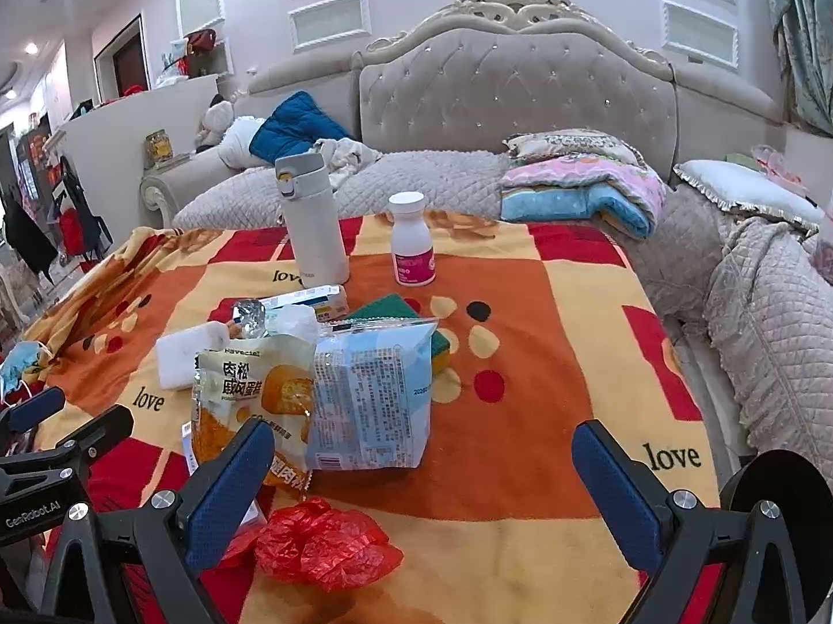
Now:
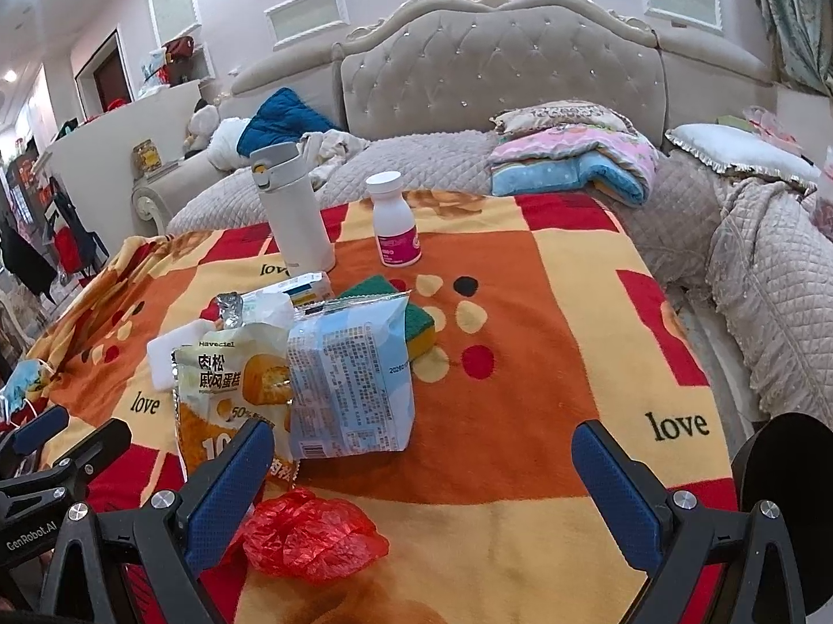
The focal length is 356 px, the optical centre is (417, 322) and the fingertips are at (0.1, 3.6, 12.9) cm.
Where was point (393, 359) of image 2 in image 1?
[418, 381]
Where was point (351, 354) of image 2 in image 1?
[378, 374]
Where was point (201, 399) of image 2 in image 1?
[223, 406]
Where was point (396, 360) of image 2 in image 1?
[421, 383]
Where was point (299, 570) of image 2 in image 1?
[316, 578]
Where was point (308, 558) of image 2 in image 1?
[328, 567]
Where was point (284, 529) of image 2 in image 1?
[301, 538]
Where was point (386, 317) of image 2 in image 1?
[415, 342]
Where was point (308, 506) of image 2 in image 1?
[326, 517]
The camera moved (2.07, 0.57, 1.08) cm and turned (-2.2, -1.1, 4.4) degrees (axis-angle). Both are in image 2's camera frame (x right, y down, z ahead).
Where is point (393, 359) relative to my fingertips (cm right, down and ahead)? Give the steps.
Same point in image 1: (418, 381)
Lens distortion: small
Corrected for the turn = (418, 381) rotated by (2.2, 1.1, -4.4) degrees = (429, 367)
Shift in x = 429 - 393 = 36 px
Pixels from centre = 429 - 417 = 12 px
Depth = (focal length * move right - pixels from centre * move ahead) / shift = (356 * 2.07 - 12 * 1.08) / 36 = (736.92 - 12.96) / 36 = 723.96 / 36 = 20.1 cm
Right of the camera = (x - centre x) * depth / focal length = (393 - 417) * 20.1 / 356 = -1.4 cm
Down from the camera = (y - centre y) * depth / focal length = (359 - 322) * 20.1 / 356 = 2.1 cm
Offset = (right, down, depth) - fingertips = (-1.4, 2.1, 20.1) - (0.1, 3.6, 12.9) = (-1.5, -1.5, 7.2) cm
Would closing now pinch that exact spot? no
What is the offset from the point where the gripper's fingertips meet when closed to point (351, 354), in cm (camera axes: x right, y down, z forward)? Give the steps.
Same point in image 1: (378, 374)
Lens distortion: small
Corrected for the turn = (378, 374) rotated by (2.2, 1.1, -4.4) degrees = (389, 363)
Shift in x = 389 - 351 = 38 px
Pixels from centre = 389 - 417 = -28 px
Depth = (focal length * move right - pixels from centre * move ahead) / shift = (356 * 2.07 - (-28) * 1.08) / 38 = (736.92 - (-30.24)) / 38 = 767.16 / 38 = 20.2 cm
Right of the camera = (x - centre x) * depth / focal length = (351 - 417) * 20.2 / 356 = -3.7 cm
Down from the camera = (y - centre y) * depth / focal length = (354 - 322) * 20.2 / 356 = 1.8 cm
Offset = (right, down, depth) - fingertips = (-3.7, 1.8, 20.2) - (0.1, 3.6, 12.9) = (-3.8, -1.8, 7.3) cm
Would closing now pinch that exact spot? no
